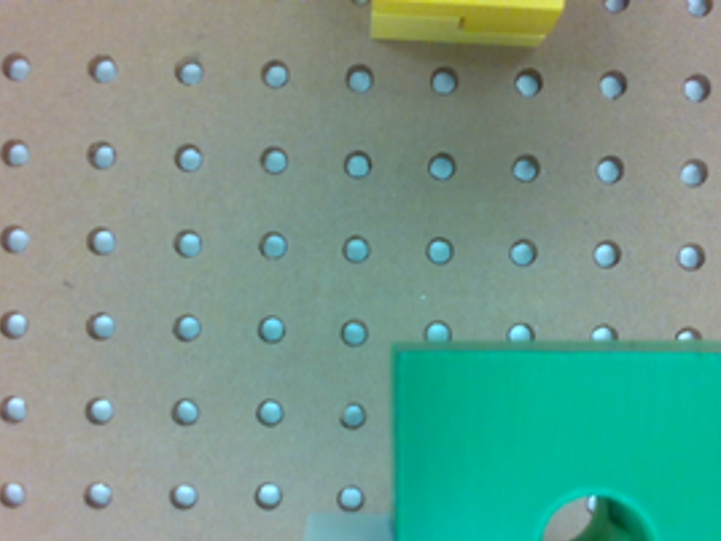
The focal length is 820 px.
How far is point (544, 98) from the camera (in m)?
0.249
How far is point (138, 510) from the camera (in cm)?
24.9
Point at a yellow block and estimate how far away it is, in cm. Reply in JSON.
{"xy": [517, 22], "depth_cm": 22.8}
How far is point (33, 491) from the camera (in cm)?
24.8
